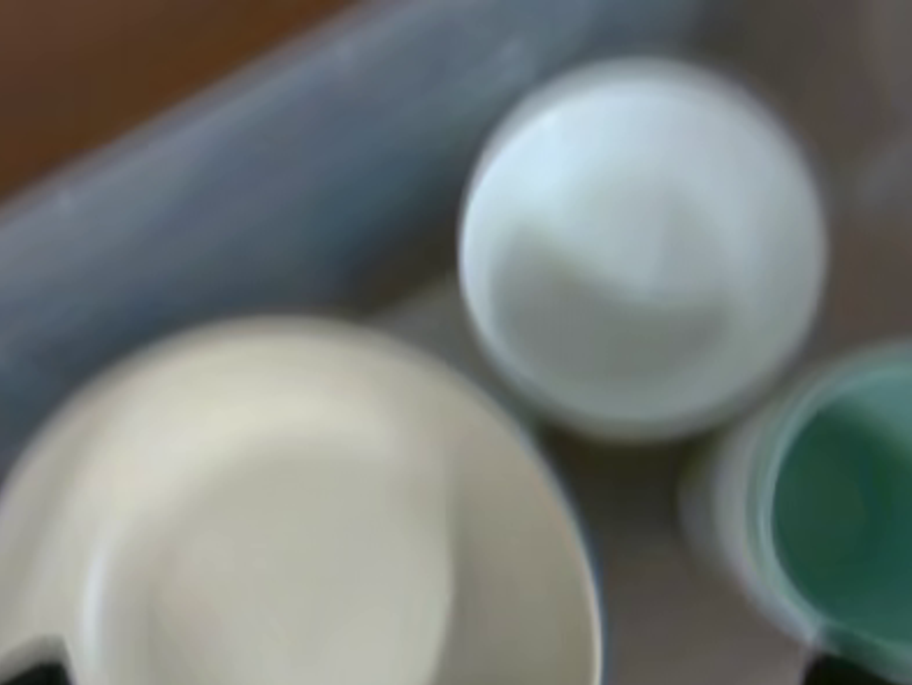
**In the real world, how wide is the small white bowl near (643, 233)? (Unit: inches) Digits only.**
4.8

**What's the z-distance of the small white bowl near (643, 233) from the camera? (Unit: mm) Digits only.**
292

